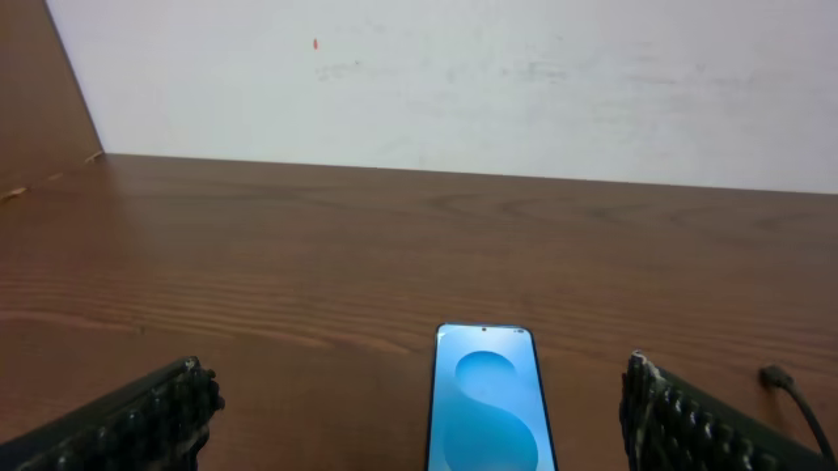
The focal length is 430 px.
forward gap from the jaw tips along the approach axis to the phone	11.4 cm.
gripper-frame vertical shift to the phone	Down by 14.7 cm.
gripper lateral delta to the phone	Right by 4.2 cm.
